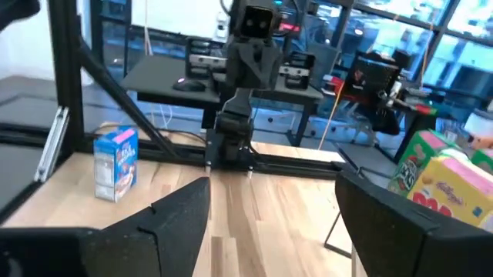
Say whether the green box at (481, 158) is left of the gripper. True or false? false
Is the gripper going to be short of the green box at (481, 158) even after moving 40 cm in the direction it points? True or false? false
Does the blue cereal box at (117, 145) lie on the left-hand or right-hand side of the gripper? left
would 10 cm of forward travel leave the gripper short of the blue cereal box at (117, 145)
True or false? true
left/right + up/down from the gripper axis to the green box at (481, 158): right: 28.3 cm; down: 7.9 cm
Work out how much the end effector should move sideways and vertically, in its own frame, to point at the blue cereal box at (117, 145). left: 24.0 cm; down: 10.1 cm
